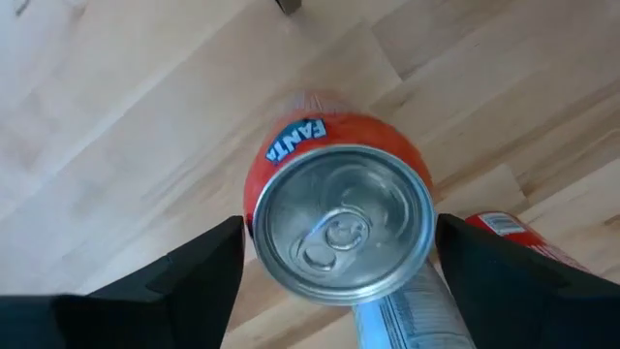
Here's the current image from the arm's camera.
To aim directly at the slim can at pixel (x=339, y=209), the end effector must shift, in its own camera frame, up.
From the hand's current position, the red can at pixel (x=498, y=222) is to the right.
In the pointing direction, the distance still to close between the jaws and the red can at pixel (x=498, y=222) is 3.6 inches.
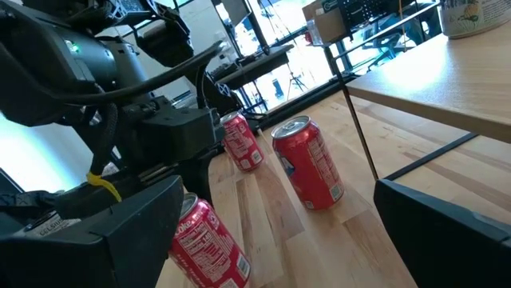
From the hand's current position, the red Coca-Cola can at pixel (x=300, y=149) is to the right.
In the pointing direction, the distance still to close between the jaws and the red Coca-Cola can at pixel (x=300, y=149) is 8.0 inches.
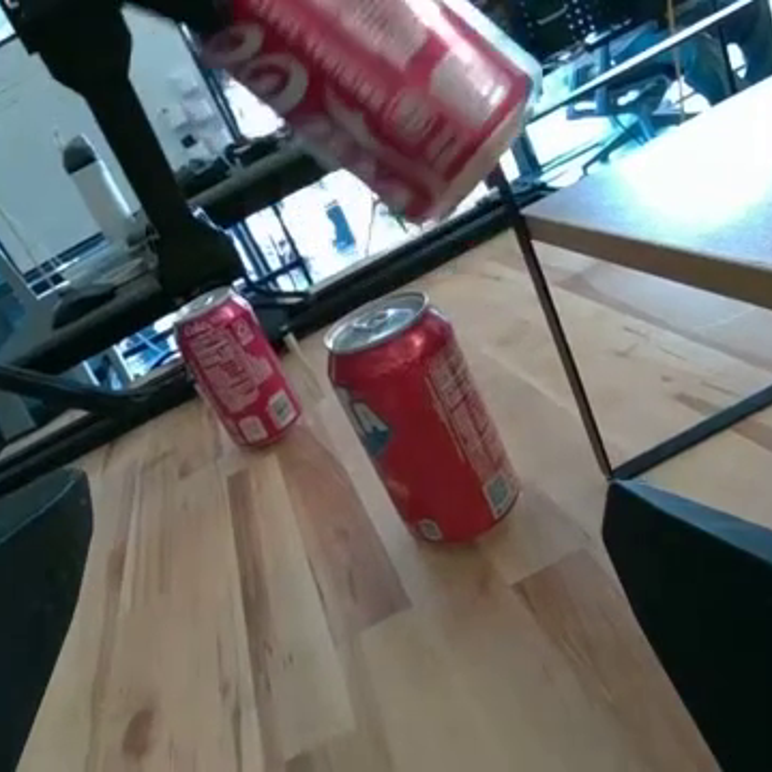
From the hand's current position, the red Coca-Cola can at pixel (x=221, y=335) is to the left.
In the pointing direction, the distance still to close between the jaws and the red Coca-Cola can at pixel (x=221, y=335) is 16.3 inches.
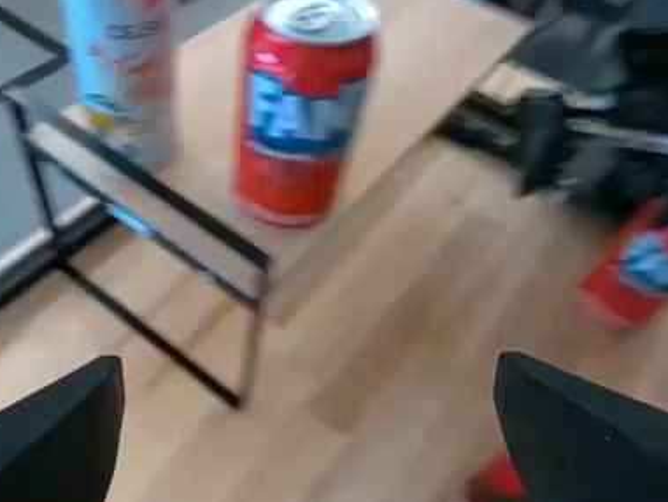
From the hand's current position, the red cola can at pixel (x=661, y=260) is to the right.
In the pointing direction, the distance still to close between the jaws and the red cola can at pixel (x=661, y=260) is 12.4 inches.
